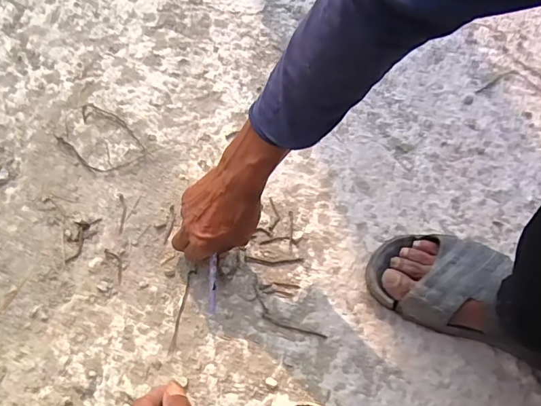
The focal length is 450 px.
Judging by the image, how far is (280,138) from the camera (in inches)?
15.48

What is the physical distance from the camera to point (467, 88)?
702mm

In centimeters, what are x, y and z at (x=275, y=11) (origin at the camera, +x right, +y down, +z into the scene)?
(0.7, -30.4, 72.3)

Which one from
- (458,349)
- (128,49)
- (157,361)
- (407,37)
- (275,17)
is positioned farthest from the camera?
(275,17)

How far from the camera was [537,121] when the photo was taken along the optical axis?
69.4 cm

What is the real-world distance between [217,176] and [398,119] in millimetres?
320

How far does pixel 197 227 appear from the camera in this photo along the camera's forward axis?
0.46 m

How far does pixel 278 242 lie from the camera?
1.815 feet

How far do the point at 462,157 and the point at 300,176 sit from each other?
23.0cm

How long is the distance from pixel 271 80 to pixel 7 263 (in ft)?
1.23

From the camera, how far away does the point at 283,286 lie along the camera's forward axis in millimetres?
529

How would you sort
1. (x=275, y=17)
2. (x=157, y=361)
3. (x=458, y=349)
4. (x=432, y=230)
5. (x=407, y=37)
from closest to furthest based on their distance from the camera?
(x=407, y=37), (x=157, y=361), (x=458, y=349), (x=432, y=230), (x=275, y=17)

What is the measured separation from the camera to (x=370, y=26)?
1.029 feet

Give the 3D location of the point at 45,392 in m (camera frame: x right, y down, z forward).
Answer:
(-0.234, 0.197, 0.456)

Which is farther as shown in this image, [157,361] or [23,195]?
[23,195]

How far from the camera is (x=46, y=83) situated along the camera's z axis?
0.62 metres

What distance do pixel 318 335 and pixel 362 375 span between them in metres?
0.06

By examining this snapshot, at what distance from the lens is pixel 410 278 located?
523 millimetres

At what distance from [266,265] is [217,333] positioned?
9.7 centimetres

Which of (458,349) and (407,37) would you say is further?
(458,349)

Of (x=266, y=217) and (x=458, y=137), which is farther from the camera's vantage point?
(x=458, y=137)

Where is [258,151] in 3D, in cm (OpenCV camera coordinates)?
(-1.1, -4.7, 41.0)

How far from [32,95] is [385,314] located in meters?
0.54
